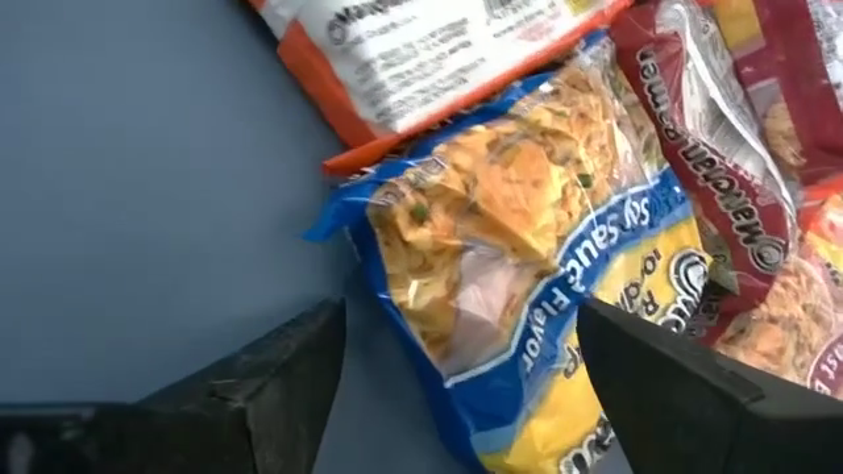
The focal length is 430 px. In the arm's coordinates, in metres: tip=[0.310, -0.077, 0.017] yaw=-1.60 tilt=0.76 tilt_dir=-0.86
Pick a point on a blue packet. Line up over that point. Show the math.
Blue packet: at (528, 263)
Spot straight below the gripper: (464, 315)
Gap right in the image ≈ 0.014 m
Gap up in the image ≈ 0.012 m
Image right, in the arm's axes = (cos(yaw), sin(yaw)) = (cos(-1.60), sin(-1.60)) = (-0.029, -1.000)
Image up, in the arm's axes = (-sin(yaw), cos(yaw)) = (1.000, -0.029)
Move = gap right * image right + gap up * image up = 0.014 * (-0.029, -1.000) + 0.012 * (1.000, -0.029) = (0.012, -0.014) m
Target = tip + move = (0.310, -0.077) + (0.012, -0.014) = (0.322, -0.091) m
Distance to move = sqrt(0.012^2 + (-0.014)^2) = 0.018 m
Lined up to begin with (within 0.02 m)? 0.018 < 0.02, so yes
